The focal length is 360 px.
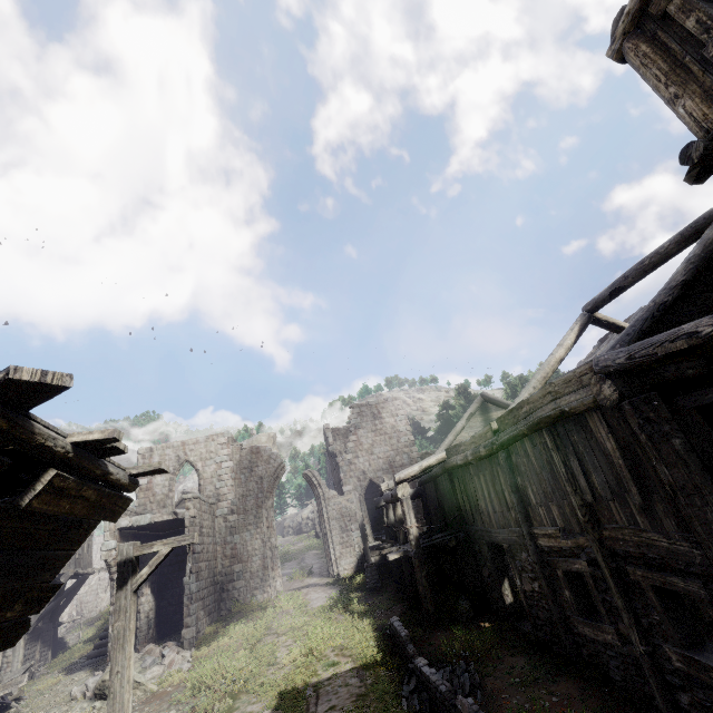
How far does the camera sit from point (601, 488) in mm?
6723

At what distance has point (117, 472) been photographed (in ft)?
19.1

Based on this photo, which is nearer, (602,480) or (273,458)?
(602,480)

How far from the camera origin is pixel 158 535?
21.6 meters

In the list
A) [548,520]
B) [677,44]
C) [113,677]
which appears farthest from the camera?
[548,520]

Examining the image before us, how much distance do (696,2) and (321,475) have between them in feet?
259

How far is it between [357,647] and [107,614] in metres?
38.3

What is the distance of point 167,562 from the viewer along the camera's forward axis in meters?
21.3

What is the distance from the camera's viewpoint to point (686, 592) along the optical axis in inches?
209

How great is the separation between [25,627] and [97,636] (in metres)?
31.8

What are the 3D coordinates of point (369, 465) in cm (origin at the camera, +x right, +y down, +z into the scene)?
(93, 786, 2578)

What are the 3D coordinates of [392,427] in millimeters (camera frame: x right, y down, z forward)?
(2777, 5426, 27344)

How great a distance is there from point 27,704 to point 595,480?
23.3 m

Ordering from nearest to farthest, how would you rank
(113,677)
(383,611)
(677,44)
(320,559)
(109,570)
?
(677,44), (113,677), (383,611), (109,570), (320,559)

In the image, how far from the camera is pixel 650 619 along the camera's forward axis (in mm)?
6094

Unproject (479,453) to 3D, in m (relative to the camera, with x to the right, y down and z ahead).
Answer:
(3.98, 3.15, 11.52)

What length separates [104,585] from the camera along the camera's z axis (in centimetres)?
4478

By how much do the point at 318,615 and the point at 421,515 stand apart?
35.7 ft

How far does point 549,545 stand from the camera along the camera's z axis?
28.0ft

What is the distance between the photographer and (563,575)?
26.7ft

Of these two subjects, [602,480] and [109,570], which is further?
[109,570]

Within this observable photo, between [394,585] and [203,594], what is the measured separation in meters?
9.68

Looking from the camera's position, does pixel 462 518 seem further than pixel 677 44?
Yes
